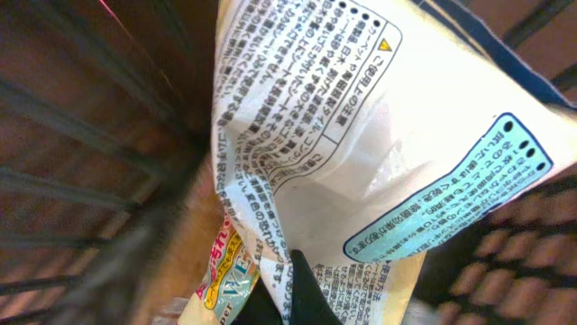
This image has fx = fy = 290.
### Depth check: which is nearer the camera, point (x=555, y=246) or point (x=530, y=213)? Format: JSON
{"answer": "point (x=555, y=246)"}

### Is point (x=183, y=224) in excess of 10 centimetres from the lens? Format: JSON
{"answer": true}

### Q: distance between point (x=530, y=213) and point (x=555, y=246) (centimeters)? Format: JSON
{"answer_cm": 3.2}

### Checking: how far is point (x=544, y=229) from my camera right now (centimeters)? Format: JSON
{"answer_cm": 18.2}

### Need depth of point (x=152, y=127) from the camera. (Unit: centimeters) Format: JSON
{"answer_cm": 19.1}

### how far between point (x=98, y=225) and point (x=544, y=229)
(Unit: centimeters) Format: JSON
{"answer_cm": 30.0}

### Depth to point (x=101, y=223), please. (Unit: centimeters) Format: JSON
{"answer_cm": 21.1}

